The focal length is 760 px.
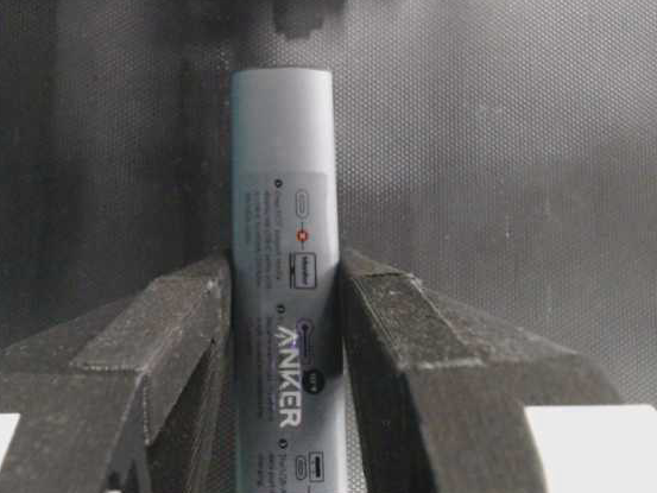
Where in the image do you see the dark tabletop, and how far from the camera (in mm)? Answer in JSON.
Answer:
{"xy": [529, 133], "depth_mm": 184}

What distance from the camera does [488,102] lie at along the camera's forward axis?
0.184 metres

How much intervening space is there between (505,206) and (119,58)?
0.320 ft

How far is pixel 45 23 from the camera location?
0.175 metres

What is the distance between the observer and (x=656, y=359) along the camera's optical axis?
0.593ft

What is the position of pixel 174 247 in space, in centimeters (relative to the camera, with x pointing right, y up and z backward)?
(-3.5, 0.0, -17.1)

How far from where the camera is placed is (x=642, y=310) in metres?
0.182

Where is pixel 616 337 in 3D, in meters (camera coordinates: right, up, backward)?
(0.068, -0.022, -0.180)

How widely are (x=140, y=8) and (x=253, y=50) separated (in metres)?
0.029

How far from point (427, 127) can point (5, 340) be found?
0.356ft

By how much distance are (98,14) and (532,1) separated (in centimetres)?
10.6

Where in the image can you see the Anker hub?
(285, 276)

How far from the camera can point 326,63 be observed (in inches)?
7.07

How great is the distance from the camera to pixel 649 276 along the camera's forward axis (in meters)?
0.183

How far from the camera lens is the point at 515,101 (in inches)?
7.26

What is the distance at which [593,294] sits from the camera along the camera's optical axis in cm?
18.1
